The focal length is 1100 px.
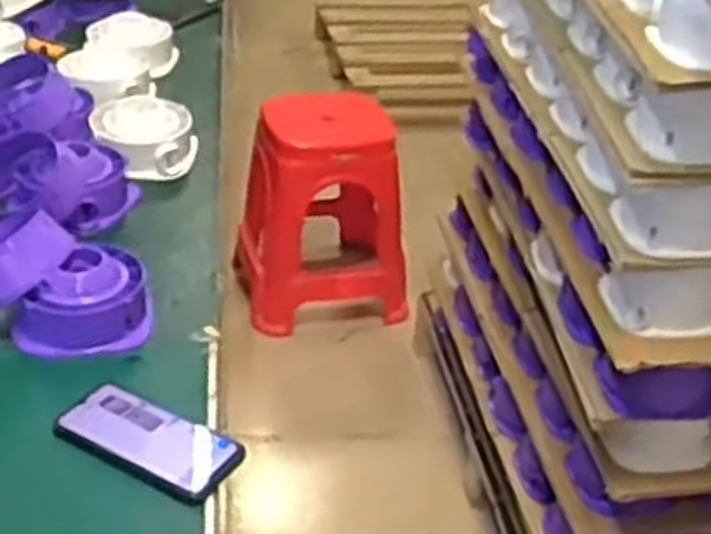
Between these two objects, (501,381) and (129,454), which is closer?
(129,454)

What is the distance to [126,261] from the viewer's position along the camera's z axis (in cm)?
115.1

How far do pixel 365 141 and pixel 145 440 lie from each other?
1507 mm

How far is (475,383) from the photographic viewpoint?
6.535 ft

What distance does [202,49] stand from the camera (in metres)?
1.842

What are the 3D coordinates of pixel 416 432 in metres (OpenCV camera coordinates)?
(0.122, 0.333, 2.228)

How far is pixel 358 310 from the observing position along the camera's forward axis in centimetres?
257.5

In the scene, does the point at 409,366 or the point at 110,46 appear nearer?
the point at 110,46

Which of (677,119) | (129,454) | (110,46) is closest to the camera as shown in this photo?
(129,454)

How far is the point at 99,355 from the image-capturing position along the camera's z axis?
3.628 feet

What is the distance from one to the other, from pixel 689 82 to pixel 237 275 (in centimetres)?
166.0

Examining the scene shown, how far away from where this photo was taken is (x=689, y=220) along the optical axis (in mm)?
1279

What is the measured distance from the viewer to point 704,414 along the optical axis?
140.8cm

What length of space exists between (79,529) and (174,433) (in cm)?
14.3

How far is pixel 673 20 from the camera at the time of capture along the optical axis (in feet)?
3.928

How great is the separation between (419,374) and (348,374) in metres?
0.166

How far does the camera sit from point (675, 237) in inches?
50.62

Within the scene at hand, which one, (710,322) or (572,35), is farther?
(572,35)

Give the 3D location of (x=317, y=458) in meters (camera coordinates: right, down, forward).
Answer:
(-0.077, 0.385, 2.214)

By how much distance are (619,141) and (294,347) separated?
1334mm

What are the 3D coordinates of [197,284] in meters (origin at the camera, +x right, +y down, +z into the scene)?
(-0.174, 0.019, 1.208)

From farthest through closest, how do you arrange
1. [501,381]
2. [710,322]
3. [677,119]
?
[501,381] → [710,322] → [677,119]

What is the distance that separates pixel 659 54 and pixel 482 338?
35.64 inches
